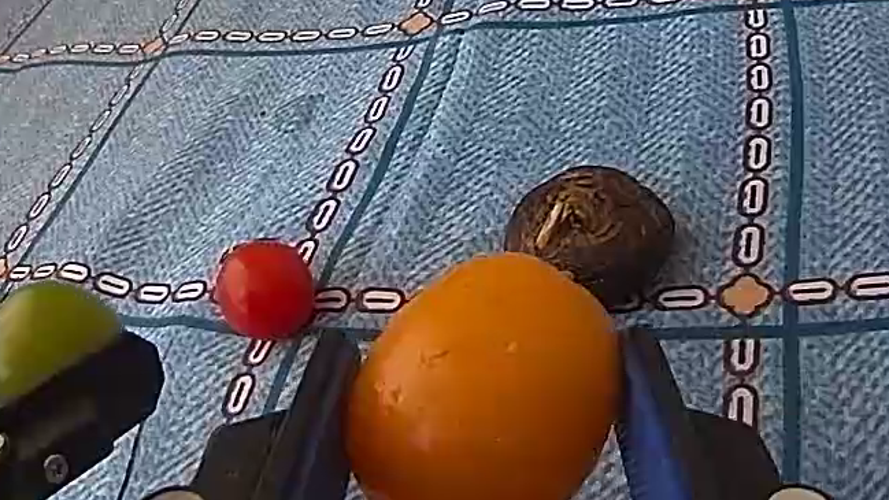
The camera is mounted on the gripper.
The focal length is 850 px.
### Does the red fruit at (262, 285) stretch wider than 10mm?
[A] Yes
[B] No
A

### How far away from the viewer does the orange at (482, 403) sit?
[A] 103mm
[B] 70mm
A

